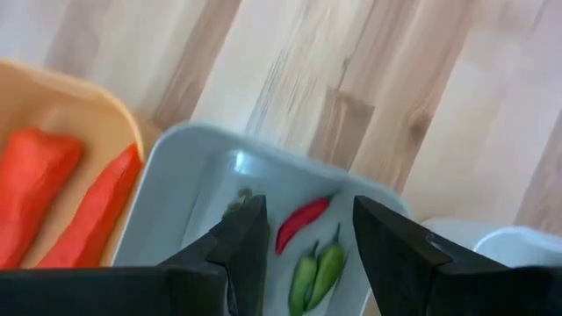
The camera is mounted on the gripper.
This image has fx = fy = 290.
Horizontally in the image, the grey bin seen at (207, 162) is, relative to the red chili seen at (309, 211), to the left.
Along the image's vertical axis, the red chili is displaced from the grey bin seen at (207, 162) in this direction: down.
